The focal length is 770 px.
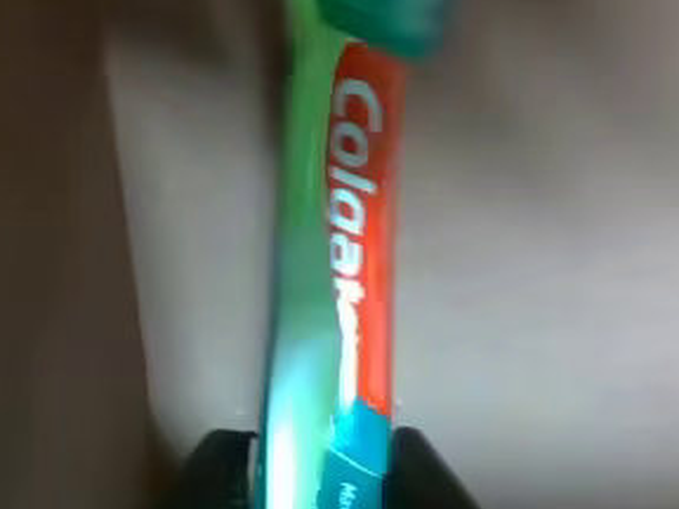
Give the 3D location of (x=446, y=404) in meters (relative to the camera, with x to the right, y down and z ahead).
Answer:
(0.023, 0.032, 0.169)

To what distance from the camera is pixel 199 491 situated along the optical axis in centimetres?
7.8

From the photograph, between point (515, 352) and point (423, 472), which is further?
point (515, 352)

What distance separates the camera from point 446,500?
77 mm

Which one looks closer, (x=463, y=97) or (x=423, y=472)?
(x=423, y=472)

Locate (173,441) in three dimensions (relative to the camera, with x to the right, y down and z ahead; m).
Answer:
(-0.037, 0.041, 0.171)

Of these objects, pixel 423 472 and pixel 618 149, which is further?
pixel 618 149

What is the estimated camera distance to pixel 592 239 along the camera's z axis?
161 millimetres

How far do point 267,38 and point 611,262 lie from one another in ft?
0.276

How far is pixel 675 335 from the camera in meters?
0.167

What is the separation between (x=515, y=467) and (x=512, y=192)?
0.062 m

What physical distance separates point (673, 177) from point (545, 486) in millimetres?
72

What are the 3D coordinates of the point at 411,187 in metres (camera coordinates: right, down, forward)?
(0.014, -0.014, 0.157)

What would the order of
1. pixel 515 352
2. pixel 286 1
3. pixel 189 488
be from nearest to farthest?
pixel 189 488 < pixel 286 1 < pixel 515 352

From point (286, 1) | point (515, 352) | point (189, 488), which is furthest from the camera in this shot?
point (515, 352)

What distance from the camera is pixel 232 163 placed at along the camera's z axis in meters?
0.154

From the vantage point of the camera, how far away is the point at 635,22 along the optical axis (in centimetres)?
15.0

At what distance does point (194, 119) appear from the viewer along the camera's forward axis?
0.152 metres

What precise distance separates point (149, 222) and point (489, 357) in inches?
3.04

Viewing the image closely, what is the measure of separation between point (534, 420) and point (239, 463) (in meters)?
0.098

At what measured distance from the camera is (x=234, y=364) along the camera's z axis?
166 millimetres

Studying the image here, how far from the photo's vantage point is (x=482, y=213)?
159 millimetres
